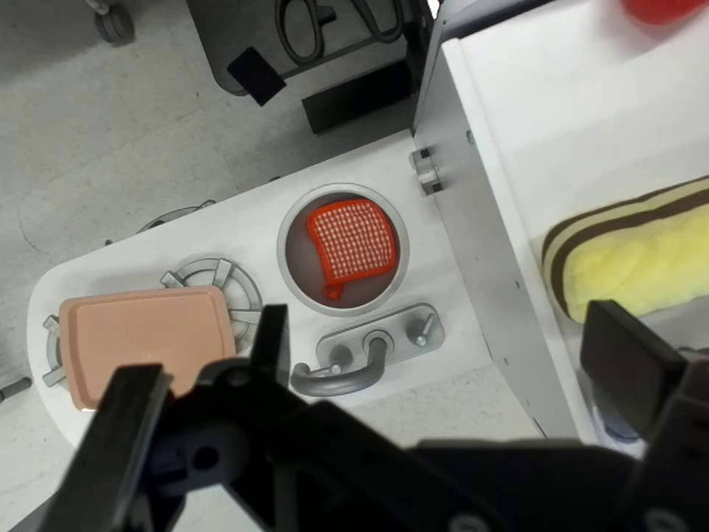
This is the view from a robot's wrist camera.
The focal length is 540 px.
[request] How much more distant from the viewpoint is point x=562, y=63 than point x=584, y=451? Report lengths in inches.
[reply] 6.9in behind.
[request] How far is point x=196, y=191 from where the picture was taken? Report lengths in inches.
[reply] Close to 43.6in.
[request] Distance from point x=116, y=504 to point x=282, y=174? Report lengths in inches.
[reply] ~40.8in
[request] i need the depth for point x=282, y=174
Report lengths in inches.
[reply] It's 42.7in away.
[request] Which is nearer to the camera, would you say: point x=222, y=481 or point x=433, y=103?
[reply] The closer one is point x=222, y=481.
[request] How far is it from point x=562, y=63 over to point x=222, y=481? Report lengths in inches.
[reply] My estimate is 9.8in.
